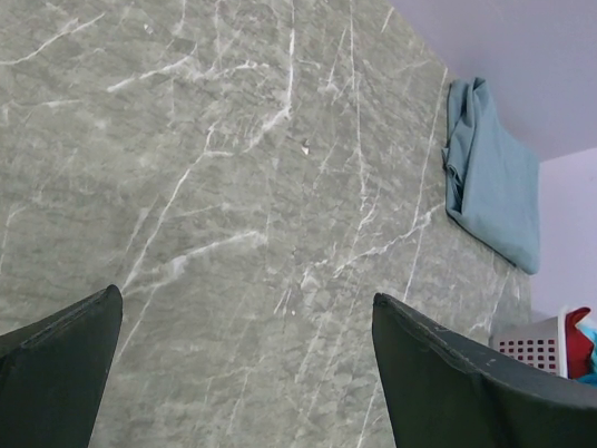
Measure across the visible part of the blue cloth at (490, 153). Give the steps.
True size ≈ 23.6 cm
Edge pixels: (489, 90), (492, 247)
Size in pixels = √((492 − 489)² + (247 − 90)²) = 157 px
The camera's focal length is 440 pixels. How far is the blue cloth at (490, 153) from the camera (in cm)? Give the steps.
Distance from the camera = focal length × true size ÷ size in pixels = 440 × 23.6 ÷ 157 = 66.1 cm
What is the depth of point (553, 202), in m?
0.840
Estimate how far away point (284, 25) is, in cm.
43.2
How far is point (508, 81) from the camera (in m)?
0.695
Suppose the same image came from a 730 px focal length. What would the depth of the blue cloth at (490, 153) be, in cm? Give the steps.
Distance from the camera = focal length × true size ÷ size in pixels = 730 × 23.6 ÷ 157 = 109.7 cm
